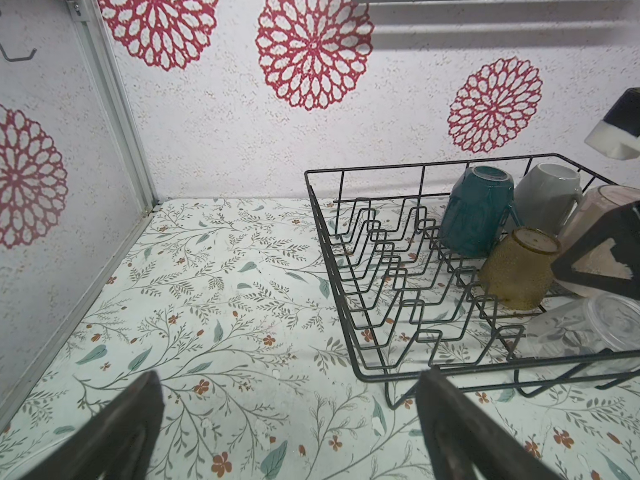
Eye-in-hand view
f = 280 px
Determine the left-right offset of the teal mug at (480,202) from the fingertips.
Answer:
252 mm right
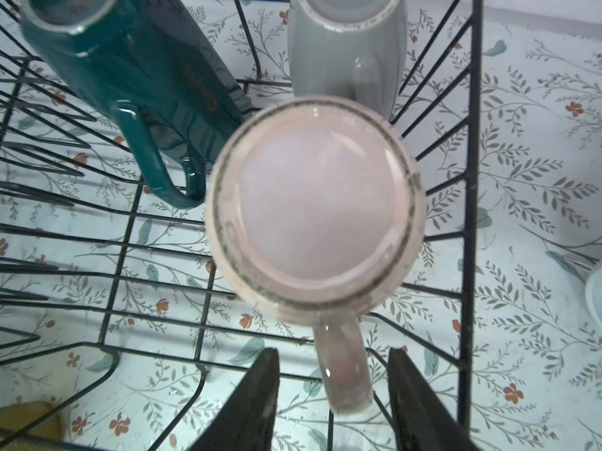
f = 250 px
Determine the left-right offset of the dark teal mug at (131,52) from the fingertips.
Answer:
101 mm left
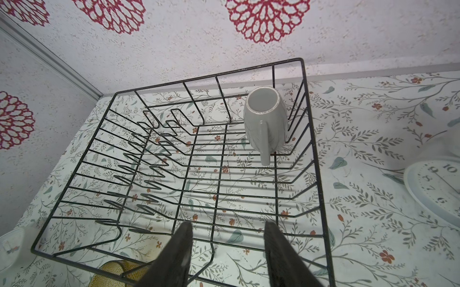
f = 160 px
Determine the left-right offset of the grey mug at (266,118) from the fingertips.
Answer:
55 mm right
